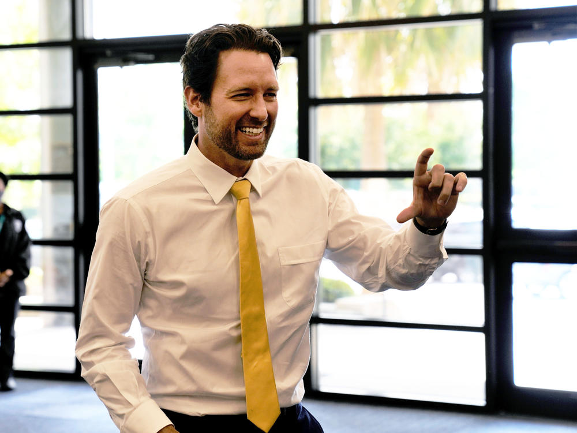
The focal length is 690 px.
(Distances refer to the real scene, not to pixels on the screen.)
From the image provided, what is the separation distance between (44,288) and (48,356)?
49 centimetres

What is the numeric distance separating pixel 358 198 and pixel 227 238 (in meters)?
2.83

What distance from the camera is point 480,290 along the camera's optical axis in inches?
159

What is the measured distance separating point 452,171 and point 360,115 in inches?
26.2

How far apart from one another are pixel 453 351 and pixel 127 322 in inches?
118

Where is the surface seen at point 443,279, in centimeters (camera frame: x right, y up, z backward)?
(92, -37, -409)

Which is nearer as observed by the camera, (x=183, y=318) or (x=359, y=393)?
(x=183, y=318)

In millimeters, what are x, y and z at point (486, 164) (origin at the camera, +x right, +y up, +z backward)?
(1128, 298, -3932)

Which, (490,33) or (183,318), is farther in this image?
(490,33)

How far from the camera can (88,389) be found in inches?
184

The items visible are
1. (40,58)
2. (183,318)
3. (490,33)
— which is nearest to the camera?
(183,318)

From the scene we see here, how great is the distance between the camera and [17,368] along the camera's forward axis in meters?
4.96

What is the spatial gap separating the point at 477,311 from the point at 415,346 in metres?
0.43

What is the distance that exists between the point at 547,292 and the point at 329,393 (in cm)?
145

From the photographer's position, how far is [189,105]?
5.28 ft

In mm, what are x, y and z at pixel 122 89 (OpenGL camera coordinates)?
(-1156, 882, -4797)

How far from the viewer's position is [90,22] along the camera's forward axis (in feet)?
15.8

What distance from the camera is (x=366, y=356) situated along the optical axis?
4277 mm

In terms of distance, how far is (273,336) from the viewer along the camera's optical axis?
153 cm

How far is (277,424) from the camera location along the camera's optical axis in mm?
1470

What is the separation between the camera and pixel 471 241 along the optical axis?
4.05m

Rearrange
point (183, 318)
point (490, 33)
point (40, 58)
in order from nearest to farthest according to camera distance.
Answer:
point (183, 318), point (490, 33), point (40, 58)

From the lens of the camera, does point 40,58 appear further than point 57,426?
Yes
